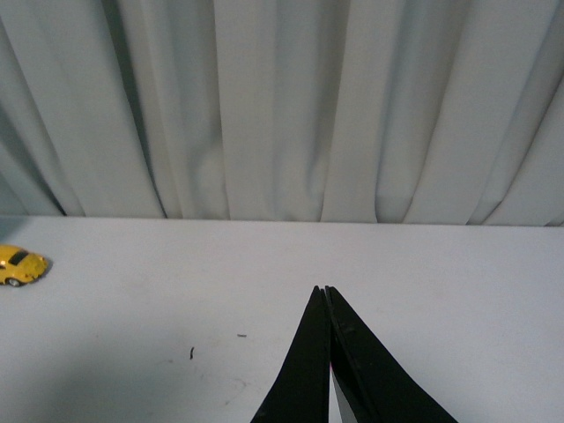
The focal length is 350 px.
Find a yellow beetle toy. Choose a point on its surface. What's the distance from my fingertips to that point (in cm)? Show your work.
Where the fingertips would meet: pixel (309, 294), depth ≈ 10.0 cm
Yellow beetle toy: pixel (21, 265), depth ≈ 43.2 cm
Forward = object depth - fingertip depth = 43.2 - 10.0 = 33.2 cm
Right of the fingertips ≈ -33.2 cm
Down from the fingertips ≈ 4.0 cm
Distance = sqrt(forward^2 + right^2 + down^2) = sqrt(33.2^2 + (-33.2)^2 + 4.0^2) = 47.1 cm
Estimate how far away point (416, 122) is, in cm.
45.0
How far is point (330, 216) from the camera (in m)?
0.543
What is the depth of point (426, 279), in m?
0.457
